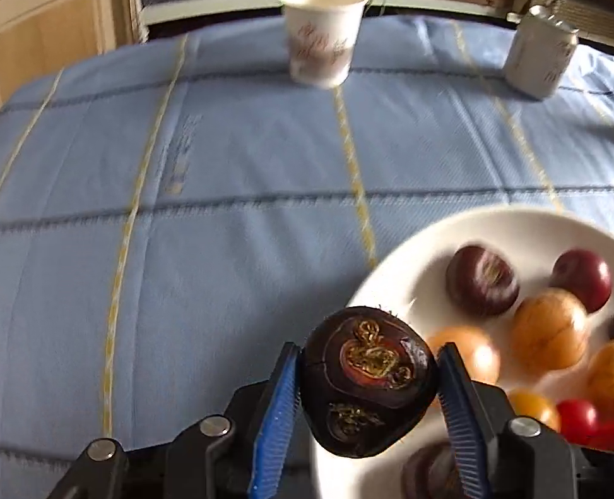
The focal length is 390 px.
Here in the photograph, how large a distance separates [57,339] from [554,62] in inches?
18.42

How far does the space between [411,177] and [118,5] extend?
1.017 meters

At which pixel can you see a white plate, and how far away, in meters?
[413,259], 0.189 meters

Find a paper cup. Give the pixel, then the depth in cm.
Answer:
(321,31), 27.8 cm

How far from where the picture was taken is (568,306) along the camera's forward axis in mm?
158

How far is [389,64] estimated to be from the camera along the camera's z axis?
0.356 metres

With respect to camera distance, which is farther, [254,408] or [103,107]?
[103,107]

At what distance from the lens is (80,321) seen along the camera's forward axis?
20.5 cm

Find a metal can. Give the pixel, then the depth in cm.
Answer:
(540, 54), 29.4 cm

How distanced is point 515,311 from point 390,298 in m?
0.068

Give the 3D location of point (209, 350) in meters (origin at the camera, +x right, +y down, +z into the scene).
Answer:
(-0.053, 0.053, 0.198)

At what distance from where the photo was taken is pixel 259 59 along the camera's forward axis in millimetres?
358

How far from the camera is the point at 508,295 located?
184mm

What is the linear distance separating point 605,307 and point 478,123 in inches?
7.57

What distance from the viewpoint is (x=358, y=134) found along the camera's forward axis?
29.2 cm

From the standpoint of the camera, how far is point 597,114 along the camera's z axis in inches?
13.14

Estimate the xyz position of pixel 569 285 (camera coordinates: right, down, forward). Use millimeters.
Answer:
(142, 19, 176)

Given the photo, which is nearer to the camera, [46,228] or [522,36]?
[46,228]

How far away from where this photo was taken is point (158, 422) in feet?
0.576

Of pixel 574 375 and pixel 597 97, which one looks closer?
pixel 574 375
